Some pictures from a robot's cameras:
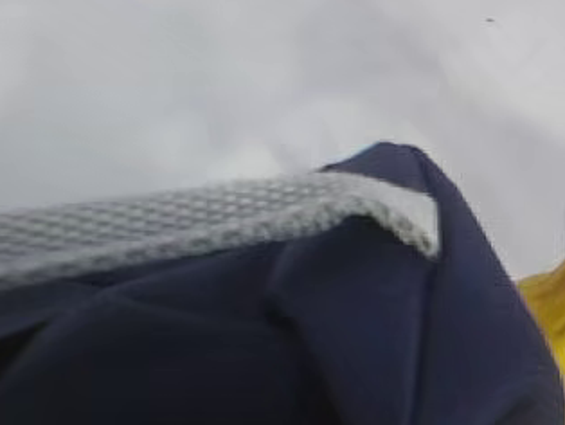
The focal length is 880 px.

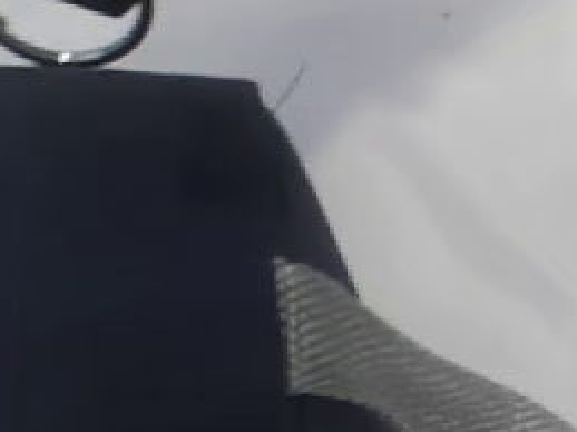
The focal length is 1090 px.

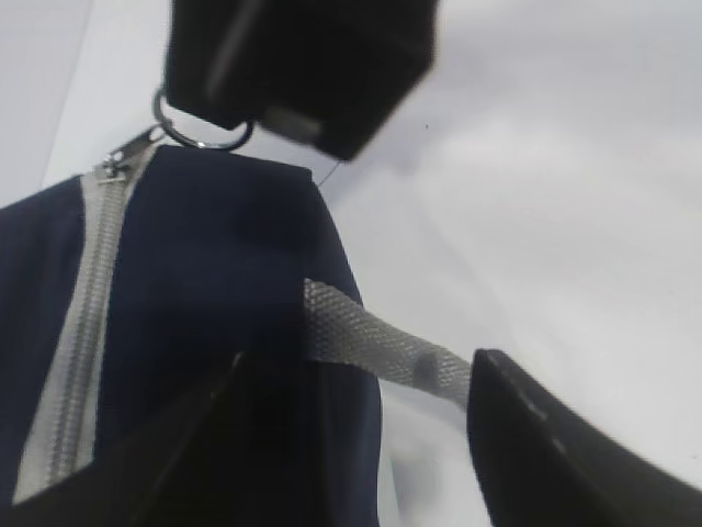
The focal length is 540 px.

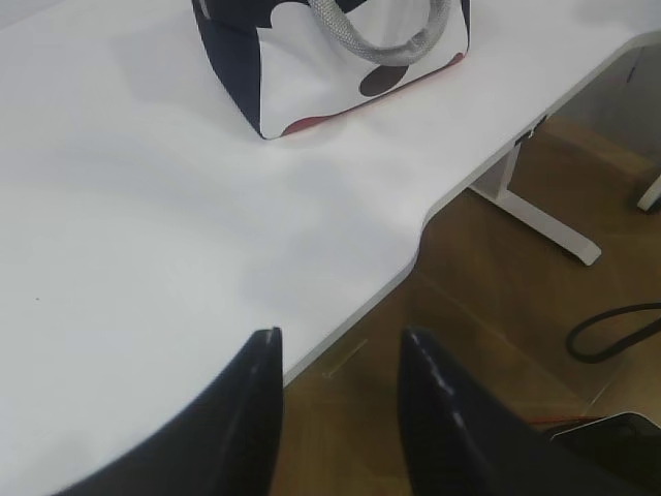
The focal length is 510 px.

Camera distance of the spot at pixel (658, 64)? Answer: approx. 1193 mm
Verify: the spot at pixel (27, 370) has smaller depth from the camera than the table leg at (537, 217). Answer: yes
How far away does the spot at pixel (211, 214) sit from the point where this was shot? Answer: approx. 413 mm
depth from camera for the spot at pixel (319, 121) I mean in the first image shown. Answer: approx. 511 mm
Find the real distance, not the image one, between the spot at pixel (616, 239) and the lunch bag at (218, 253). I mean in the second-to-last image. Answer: approx. 194 mm
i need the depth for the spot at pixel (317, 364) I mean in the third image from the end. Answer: approx. 149 mm
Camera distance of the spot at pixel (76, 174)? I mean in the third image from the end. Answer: approx. 164 mm
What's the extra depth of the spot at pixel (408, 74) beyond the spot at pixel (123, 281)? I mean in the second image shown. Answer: approx. 197 mm
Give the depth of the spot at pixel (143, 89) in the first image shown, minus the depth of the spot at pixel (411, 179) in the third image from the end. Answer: 134 mm
